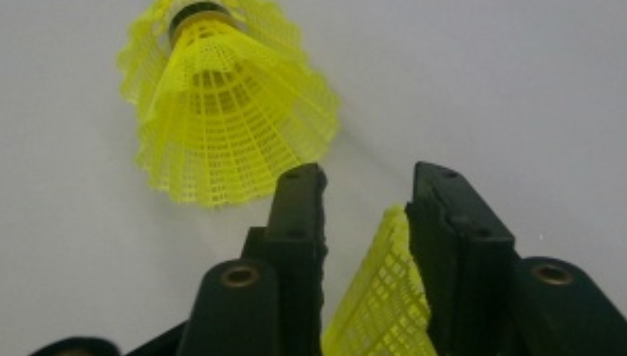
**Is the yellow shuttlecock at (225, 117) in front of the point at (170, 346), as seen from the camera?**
no

